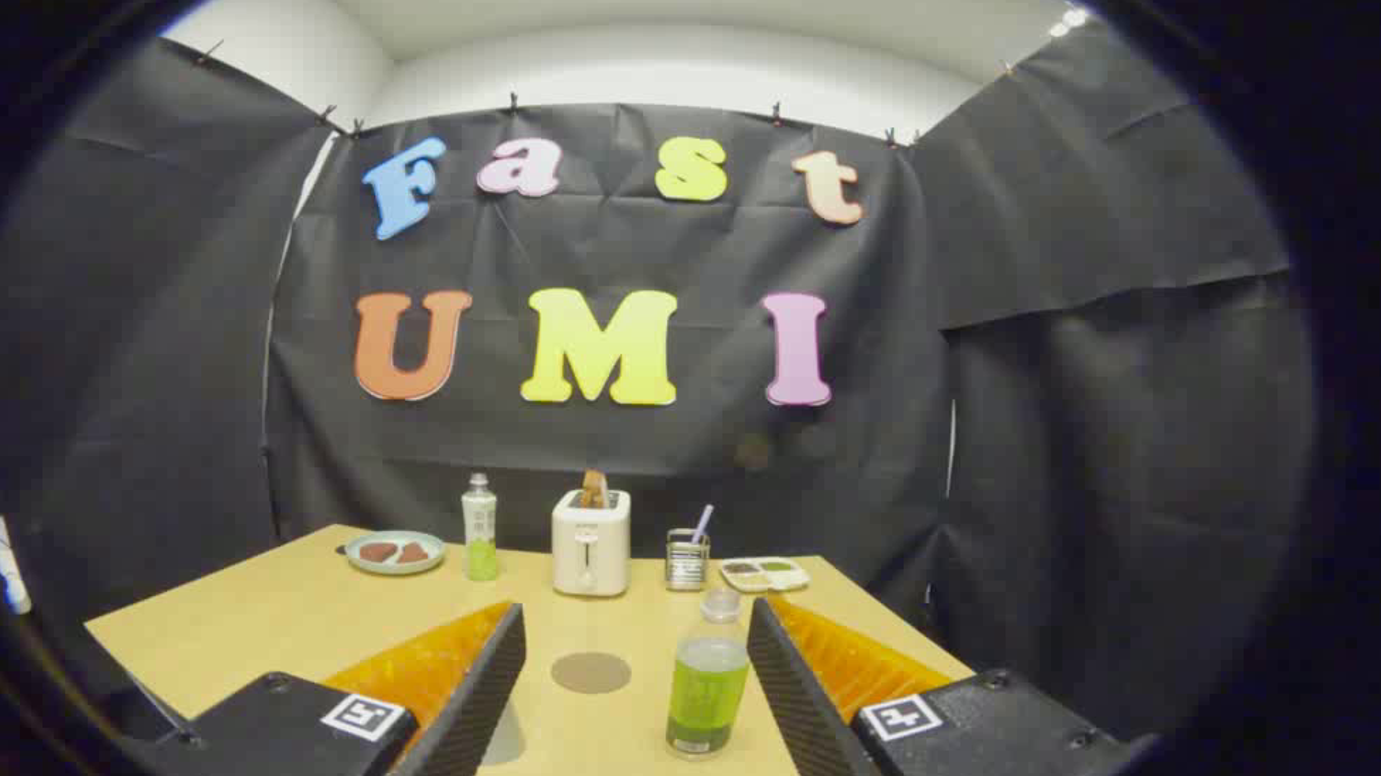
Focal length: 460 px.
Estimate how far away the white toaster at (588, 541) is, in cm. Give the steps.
True size ≈ 11.9 cm
Edge pixels: (551, 541), (627, 543)
Size in pixels = √((627 − 551)² + (543 − 541)²) = 76 px
Depth = focal length × true size / size in pixels = 460 × 11.9 / 76 = 72.0 cm
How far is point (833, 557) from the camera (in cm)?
98.6
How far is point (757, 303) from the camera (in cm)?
102.7
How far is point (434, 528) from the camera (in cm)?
93.9
